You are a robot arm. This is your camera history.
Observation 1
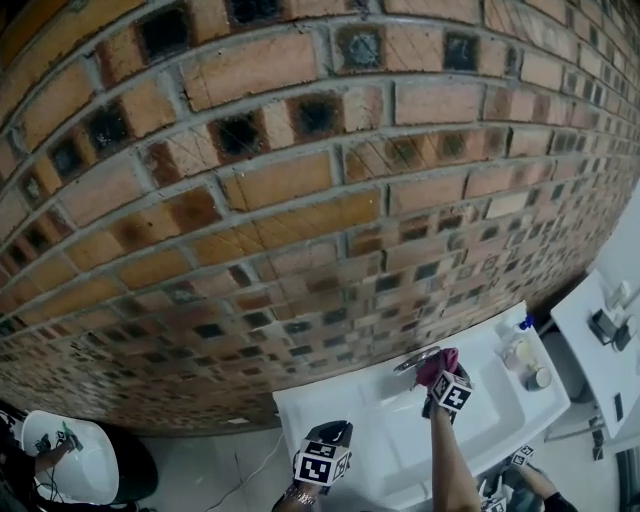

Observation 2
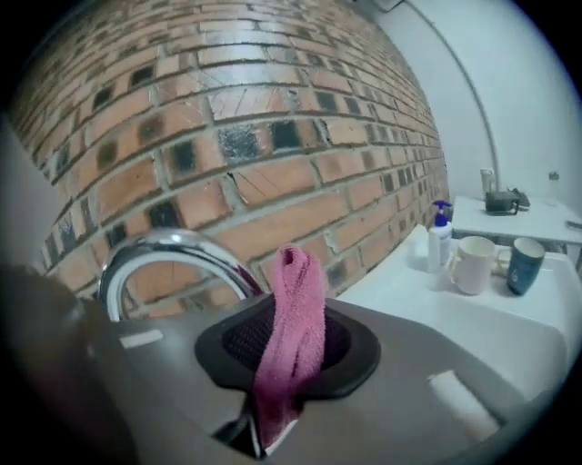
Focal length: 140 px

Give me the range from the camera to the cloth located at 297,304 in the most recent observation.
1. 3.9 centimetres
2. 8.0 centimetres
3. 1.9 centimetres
2. 8.0 centimetres
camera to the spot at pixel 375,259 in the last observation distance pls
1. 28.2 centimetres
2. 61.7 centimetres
1. 28.2 centimetres
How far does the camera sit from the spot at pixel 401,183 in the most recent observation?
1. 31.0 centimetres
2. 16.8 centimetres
1. 31.0 centimetres
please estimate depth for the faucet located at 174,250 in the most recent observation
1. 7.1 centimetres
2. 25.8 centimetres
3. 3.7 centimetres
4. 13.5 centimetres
1. 7.1 centimetres
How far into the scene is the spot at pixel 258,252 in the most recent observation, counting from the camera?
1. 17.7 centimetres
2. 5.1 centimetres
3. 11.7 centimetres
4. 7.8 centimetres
1. 17.7 centimetres
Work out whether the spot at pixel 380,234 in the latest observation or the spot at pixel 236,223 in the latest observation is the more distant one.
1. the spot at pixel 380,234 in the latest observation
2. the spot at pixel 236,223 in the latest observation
1. the spot at pixel 380,234 in the latest observation
